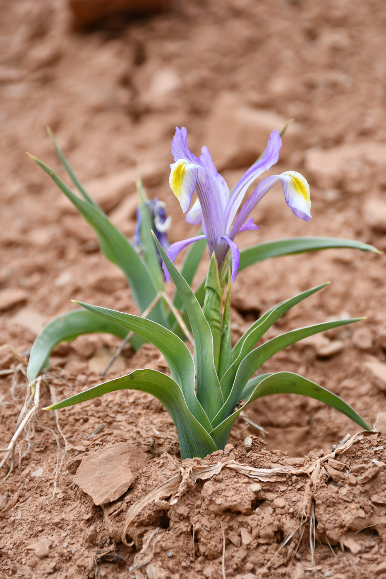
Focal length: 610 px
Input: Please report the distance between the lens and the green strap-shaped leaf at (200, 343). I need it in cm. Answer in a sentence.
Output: Along the camera's viewing axis, the green strap-shaped leaf at (200, 343) is 26.1 cm out.
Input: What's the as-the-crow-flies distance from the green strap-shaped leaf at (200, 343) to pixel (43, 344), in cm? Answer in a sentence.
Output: Between the green strap-shaped leaf at (200, 343) and pixel (43, 344), the distance is 9.4 cm.
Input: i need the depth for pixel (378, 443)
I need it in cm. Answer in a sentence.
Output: Relative to the camera, pixel (378, 443) sits at a depth of 26.1 cm.
